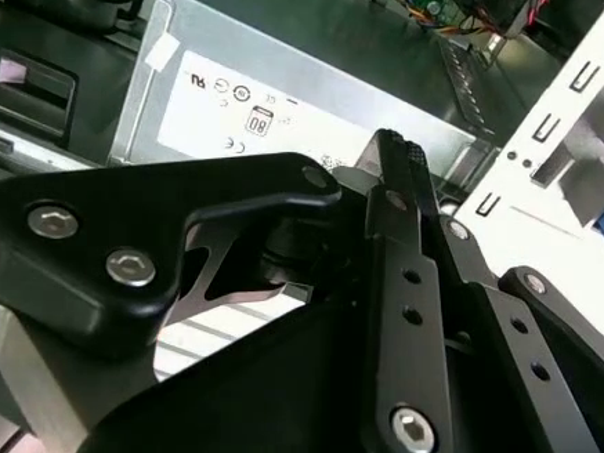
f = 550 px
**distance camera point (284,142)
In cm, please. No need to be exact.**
22

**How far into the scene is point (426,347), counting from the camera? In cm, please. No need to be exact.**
8

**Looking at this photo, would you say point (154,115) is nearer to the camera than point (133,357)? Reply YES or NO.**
NO.

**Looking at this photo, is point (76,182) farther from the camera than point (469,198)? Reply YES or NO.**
NO.

